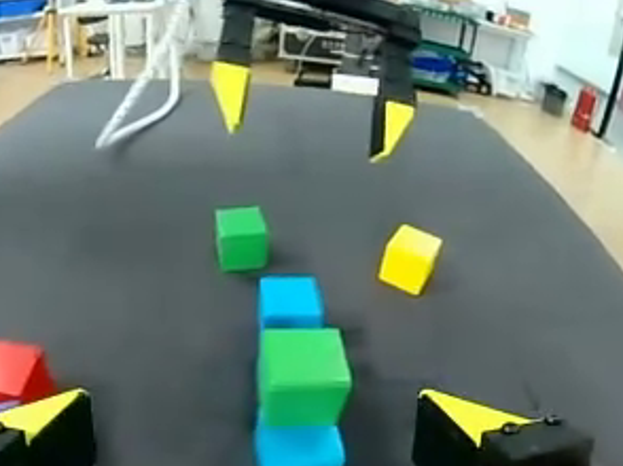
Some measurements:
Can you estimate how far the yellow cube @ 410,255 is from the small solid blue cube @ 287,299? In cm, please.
9.7 centimeters.
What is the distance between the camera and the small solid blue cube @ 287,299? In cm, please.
23.3 centimeters.
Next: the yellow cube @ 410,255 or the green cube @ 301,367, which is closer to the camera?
The green cube.
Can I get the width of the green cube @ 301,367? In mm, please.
33 millimeters.
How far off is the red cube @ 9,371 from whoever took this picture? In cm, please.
17.3 centimeters.
